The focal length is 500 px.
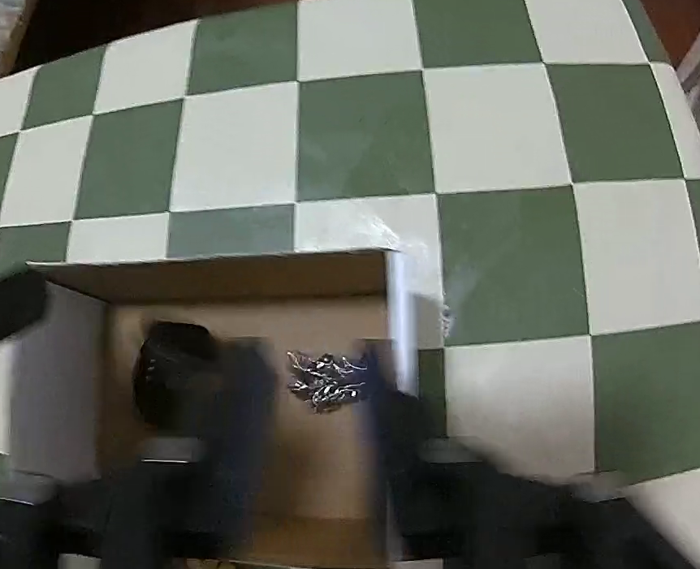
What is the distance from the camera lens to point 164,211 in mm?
273

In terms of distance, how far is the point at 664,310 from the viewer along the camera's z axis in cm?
22.3

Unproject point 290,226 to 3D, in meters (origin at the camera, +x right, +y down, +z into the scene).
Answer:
(-0.031, -0.030, 0.260)

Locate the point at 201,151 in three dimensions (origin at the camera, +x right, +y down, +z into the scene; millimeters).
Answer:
(-87, -77, 277)

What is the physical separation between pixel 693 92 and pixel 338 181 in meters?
0.535

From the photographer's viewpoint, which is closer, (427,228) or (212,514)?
(212,514)

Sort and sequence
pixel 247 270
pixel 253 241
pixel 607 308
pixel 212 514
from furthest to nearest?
pixel 253 241 > pixel 607 308 > pixel 247 270 > pixel 212 514

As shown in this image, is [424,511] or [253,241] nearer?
[424,511]

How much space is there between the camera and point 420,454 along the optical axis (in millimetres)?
78

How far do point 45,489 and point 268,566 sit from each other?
7.83 inches

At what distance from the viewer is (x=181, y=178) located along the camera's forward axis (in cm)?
27.5

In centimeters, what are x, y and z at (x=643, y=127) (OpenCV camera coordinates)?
(17.1, -8.4, 24.3)

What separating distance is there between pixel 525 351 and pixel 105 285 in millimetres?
209

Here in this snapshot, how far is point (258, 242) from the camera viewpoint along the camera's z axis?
261mm

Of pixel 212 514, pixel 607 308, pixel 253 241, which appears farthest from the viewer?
pixel 253 241

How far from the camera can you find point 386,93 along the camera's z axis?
10.55 inches

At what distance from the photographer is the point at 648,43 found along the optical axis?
9.93 inches

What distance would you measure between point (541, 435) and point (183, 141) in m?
0.256

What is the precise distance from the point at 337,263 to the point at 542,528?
0.143m

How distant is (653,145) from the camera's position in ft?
0.786

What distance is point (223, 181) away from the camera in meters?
0.271

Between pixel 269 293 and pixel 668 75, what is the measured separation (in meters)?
0.272
